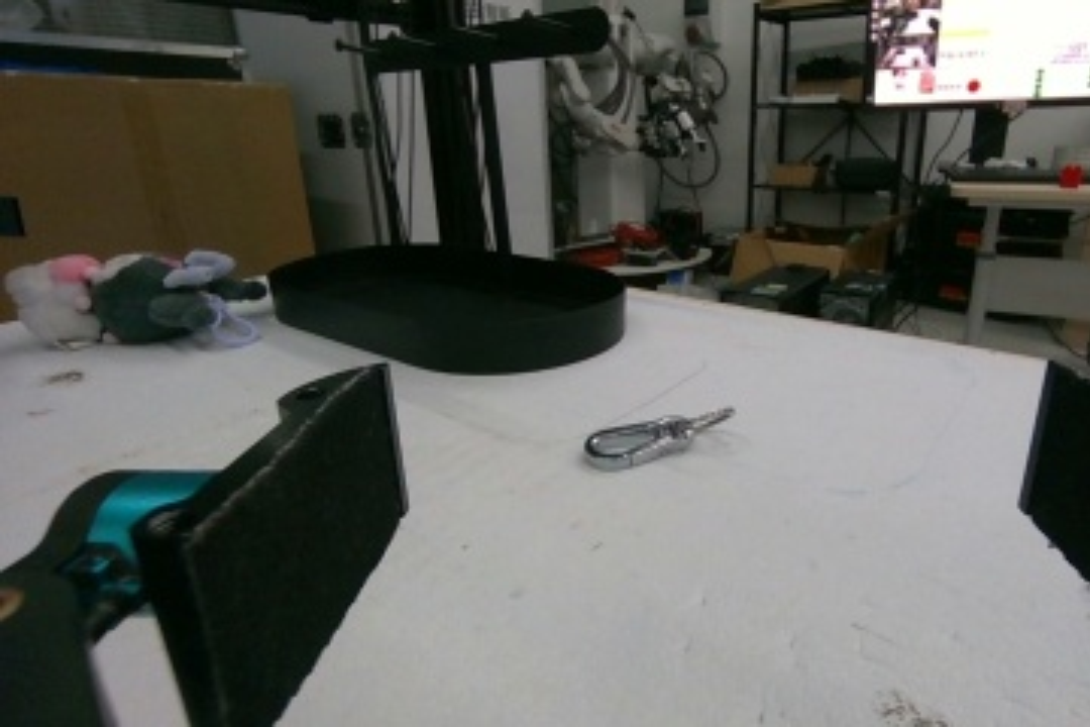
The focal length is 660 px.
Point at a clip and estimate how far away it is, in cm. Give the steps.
Pixel: (652, 437)
Endpoints: (585, 454), (709, 429)
Size in the image = sqrt((709 - 585)^2 + (454 - 429)^2) = 126 px
True size: about 5.6 cm
Depth = focal length * true size / size in the image = 660 * 5.6 / 126 = 29.3 cm
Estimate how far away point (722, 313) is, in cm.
48.1
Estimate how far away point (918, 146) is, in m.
2.931
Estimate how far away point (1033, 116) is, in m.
2.498
